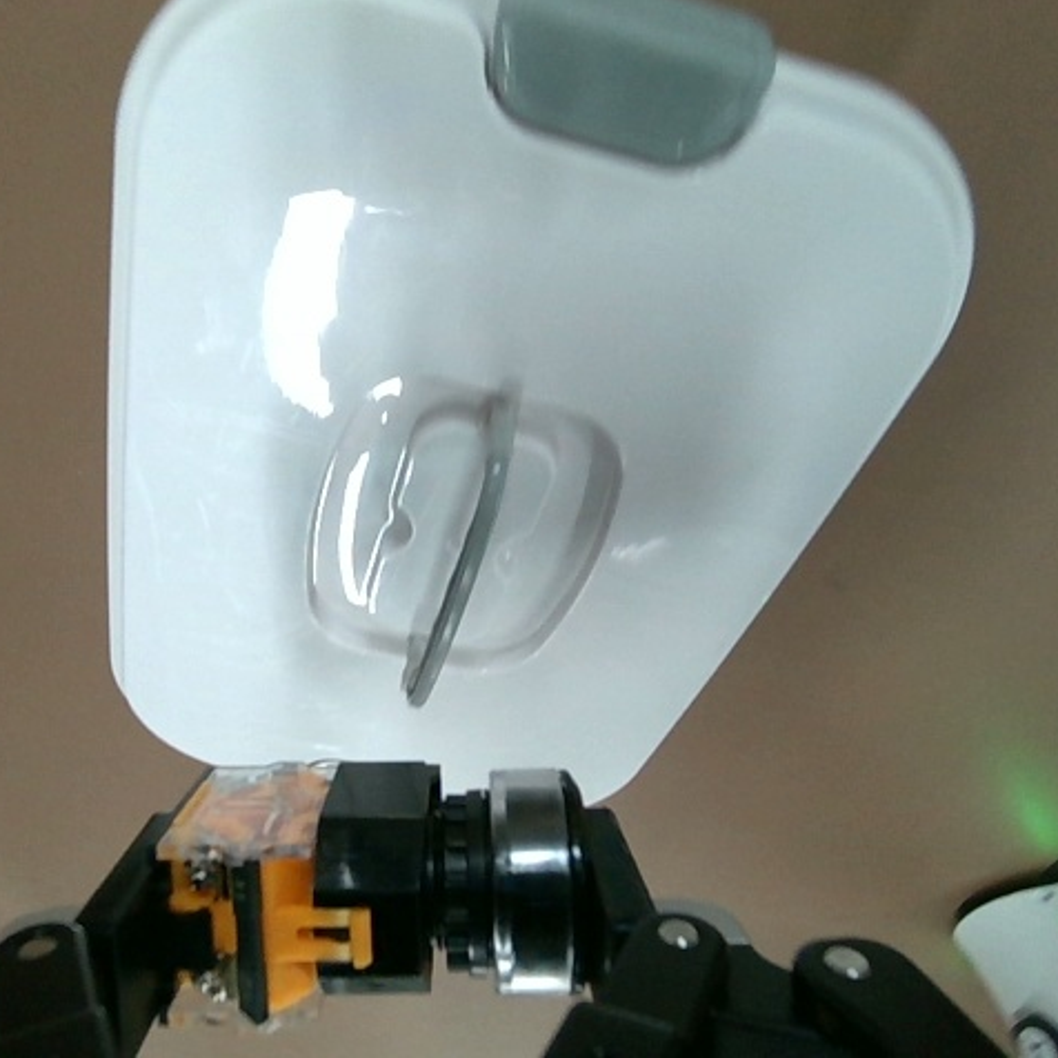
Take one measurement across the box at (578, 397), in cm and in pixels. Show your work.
Actual size ≈ 23.6 cm
Edges: (112, 366), (893, 419)
Size in pixels = √((893 − 112)² + (419 − 366)²) = 783 px
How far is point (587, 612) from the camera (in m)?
0.317
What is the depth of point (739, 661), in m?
0.564
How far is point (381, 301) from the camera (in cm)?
24.0
